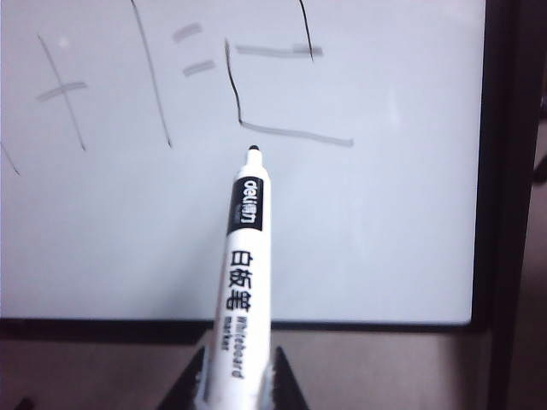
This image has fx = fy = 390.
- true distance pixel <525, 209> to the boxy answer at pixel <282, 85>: 22.8 centimetres.
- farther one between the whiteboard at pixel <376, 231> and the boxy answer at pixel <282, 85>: The whiteboard.
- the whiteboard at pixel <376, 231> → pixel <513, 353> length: 20.0 centimetres.
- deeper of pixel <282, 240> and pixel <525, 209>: Pixel <282, 240>.
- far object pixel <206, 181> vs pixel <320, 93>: Pixel <206, 181>.
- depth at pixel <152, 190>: 41.0 centimetres.
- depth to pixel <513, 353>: 40.9 centimetres.
